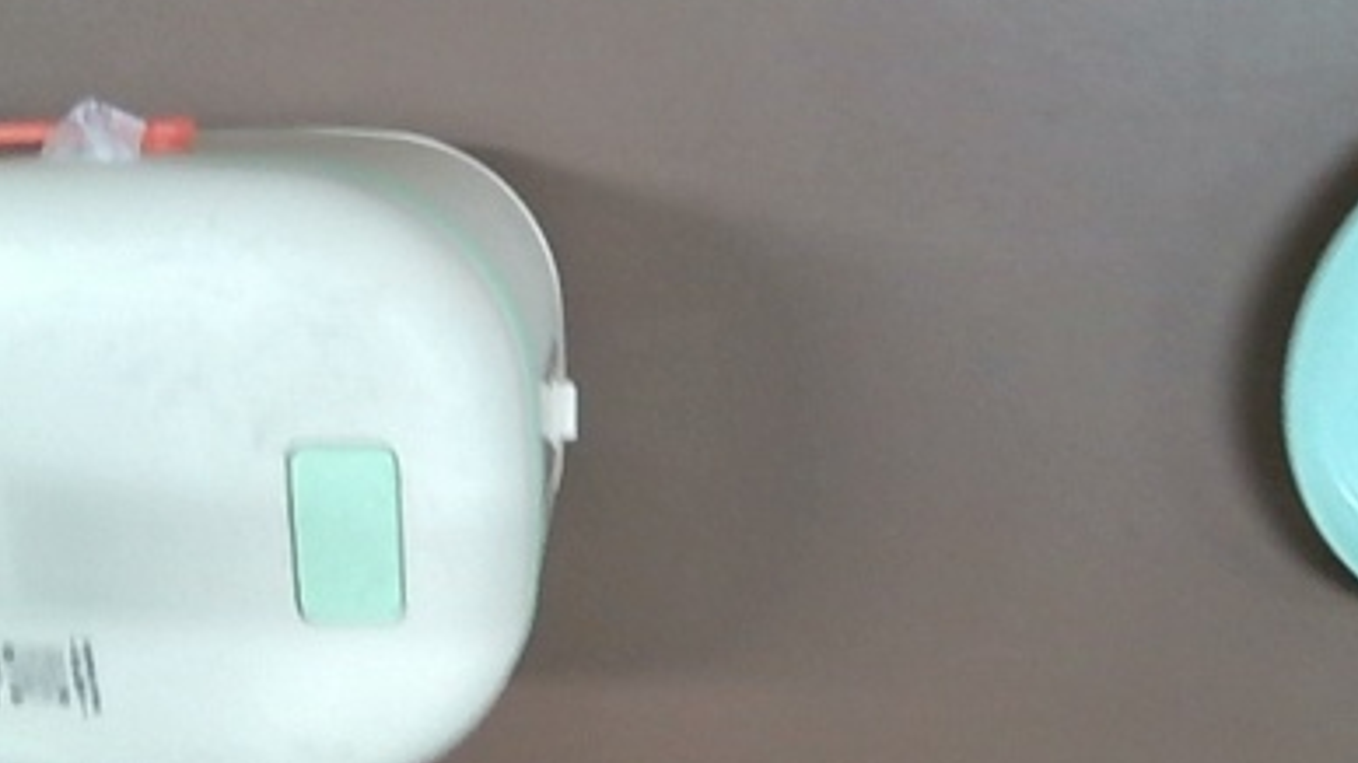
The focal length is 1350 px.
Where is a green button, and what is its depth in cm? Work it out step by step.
Position in the image: (341, 537)
Endpoints: (292, 537), (404, 537)
Span in the image = 404 - 292 = 112 px
True span ≈ 2.6 cm
Depth = focal length * true span / span in the image = 1350 * 2.6 / 112 = 31.3 cm
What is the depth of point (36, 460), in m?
0.309
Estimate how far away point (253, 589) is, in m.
0.318
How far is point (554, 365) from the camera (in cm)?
41.6
